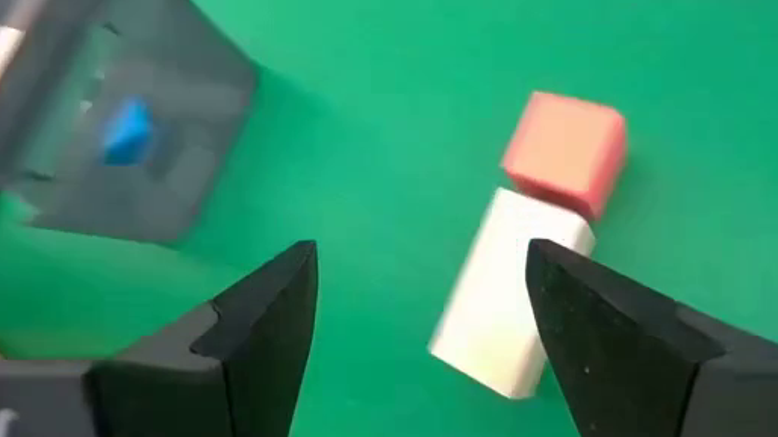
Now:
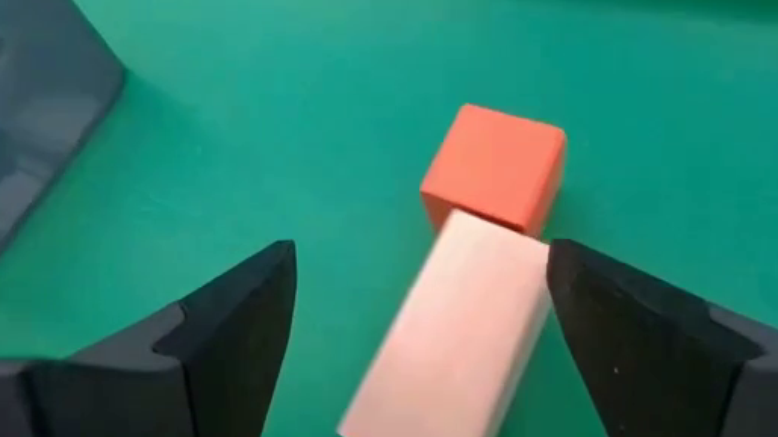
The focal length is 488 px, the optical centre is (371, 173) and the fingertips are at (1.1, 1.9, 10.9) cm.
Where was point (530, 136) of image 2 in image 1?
[590, 121]
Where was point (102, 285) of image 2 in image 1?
[267, 243]
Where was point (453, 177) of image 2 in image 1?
[526, 158]
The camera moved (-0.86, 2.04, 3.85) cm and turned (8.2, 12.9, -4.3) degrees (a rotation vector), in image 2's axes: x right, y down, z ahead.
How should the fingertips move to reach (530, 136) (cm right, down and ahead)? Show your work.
Same point in image 1: (590, 121)
Lens distortion: small
Without the rotation = (590, 121) rotated by (-8.2, -12.9, 4.3) degrees = (468, 204)
Disparity in y = 204 - 136 = 68 px
Pixels from centre = 204 - 173 = 31 px
Depth = (focal length * move down - pixels from centre * move ahead) / disparity = (488 * 2.04 - 31 * 3.85) / 68 = (995.52 - 119.35) / 68 = 876.17 / 68 = 12.9 cm
Right of the camera = (x - centre x) * depth / focal length = (530 - 371) * 12.9 / 488 = 4.2 cm
Down from the camera = (y - centre y) * depth / focal length = (136 - 173) * 12.9 / 488 = -1.0 cm
From the fingertips = (right, down, depth) - fingertips = (4.2, -1.0, 12.9) - (1.1, 1.9, 10.9) = (3.1, -2.9, 2.0) cm
Is that point where the fingertips would close? no
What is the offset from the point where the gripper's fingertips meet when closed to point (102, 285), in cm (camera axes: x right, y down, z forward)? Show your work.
Same point in image 1: (267, 243)
Lens distortion: small
Without the rotation = (267, 243) rotated by (-8.2, -12.9, 4.3) degrees = (130, 312)
Disparity in x = 130 - 102 = 28 px
Pixels from centre = 130 - 371 = -241 px
Depth = (focal length * move right - pixels from centre * move ahead) / disparity = (488 * (-0.86) - (-241) * 3.85) / 28 = (-419.68 - (-927.85)) / 28 = 508.17 / 28 = 18.1 cm
Right of the camera = (x - centre x) * depth / focal length = (102 - 371) * 18.1 / 488 = -10.0 cm
Down from the camera = (y - centre y) * depth / focal length = (285 - 173) * 18.1 / 488 = 4.2 cm
From the fingertips = (right, down, depth) - fingertips = (-10.0, 4.2, 18.1) - (1.1, 1.9, 10.9) = (-11.1, 2.3, 7.2) cm
Is that point where the fingertips would close? no
